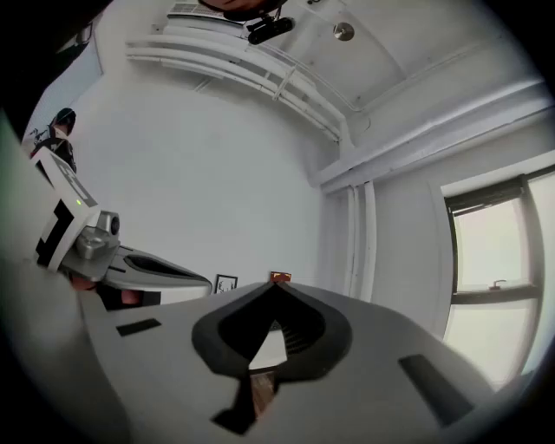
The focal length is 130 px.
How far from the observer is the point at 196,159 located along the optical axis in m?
0.86

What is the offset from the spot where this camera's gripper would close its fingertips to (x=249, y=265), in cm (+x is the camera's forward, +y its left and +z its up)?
(83.7, 20.6, -30.0)

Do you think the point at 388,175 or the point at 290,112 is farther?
the point at 290,112

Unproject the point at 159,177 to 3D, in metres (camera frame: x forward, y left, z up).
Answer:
(0.709, 0.830, 0.292)

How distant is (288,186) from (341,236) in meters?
0.84

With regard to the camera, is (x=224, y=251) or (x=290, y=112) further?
(x=290, y=112)

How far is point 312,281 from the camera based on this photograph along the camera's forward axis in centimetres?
119.1

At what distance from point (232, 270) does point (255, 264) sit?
17.6 cm

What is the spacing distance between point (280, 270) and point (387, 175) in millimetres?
1358

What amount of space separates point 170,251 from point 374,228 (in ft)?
5.07

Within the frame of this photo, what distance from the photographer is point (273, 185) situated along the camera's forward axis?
3.845 ft

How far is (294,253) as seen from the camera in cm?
115.5

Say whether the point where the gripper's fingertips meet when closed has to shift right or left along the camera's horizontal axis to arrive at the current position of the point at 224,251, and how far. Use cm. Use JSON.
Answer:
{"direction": "left", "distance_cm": 37.1}

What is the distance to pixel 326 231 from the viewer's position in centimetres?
140.7

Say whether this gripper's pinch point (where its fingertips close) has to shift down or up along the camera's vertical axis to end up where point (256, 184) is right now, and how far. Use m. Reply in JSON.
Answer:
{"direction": "up", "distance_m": 0.349}

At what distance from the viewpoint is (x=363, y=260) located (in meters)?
0.98

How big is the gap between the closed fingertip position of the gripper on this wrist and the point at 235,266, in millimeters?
890

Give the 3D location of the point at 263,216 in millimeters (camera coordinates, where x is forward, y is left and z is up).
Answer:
(1069, 119, 22)

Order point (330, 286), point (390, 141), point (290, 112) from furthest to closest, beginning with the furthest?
1. point (290, 112)
2. point (330, 286)
3. point (390, 141)

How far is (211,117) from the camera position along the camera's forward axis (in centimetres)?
96.5

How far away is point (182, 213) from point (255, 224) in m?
0.54

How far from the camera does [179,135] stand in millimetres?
808

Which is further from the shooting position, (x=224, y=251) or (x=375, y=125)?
(x=375, y=125)

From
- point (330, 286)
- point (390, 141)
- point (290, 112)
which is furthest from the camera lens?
point (290, 112)

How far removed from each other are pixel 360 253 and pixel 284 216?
0.77 metres

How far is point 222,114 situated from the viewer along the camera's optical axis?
1030 millimetres

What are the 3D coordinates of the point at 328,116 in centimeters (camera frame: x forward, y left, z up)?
(139.8, -66.4, 134.5)
